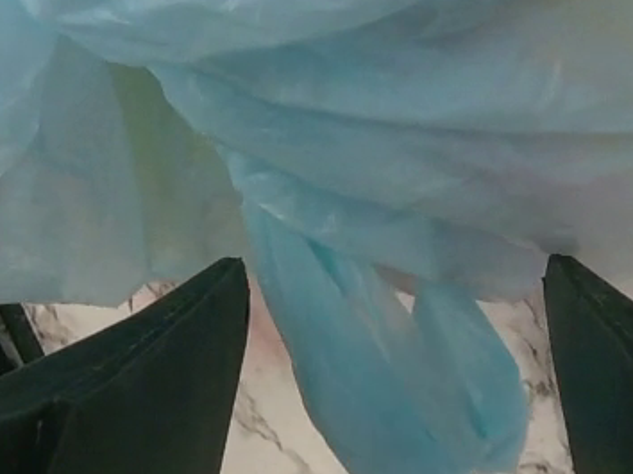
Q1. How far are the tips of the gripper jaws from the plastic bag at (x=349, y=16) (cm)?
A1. 6.6 cm

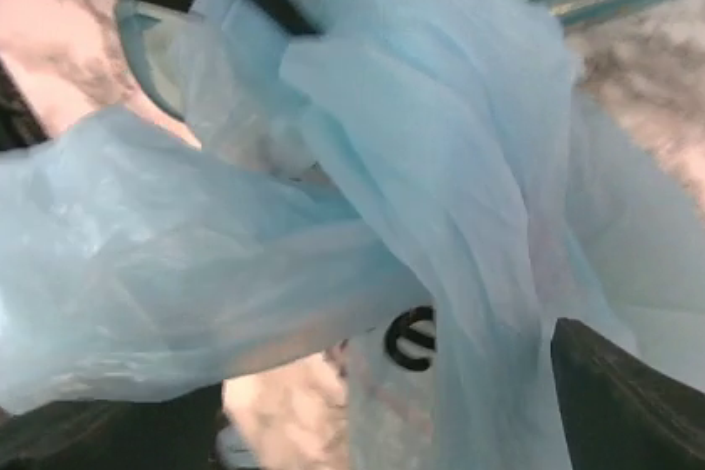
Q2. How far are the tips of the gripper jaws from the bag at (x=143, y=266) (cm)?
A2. 5.7 cm

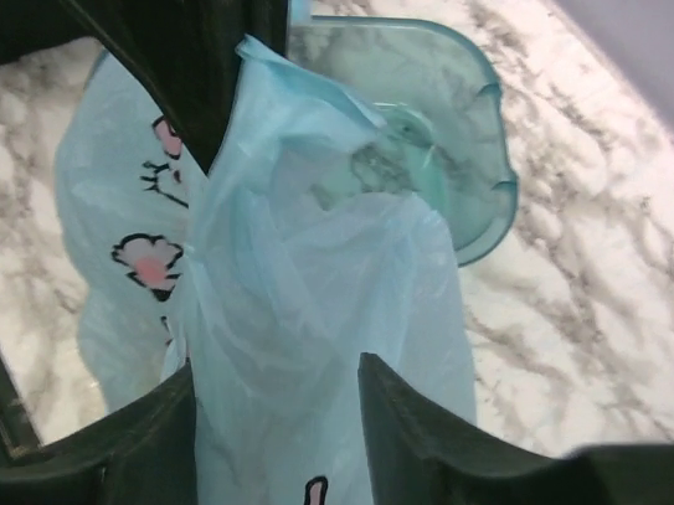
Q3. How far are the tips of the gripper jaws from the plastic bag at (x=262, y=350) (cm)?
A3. 2.6 cm

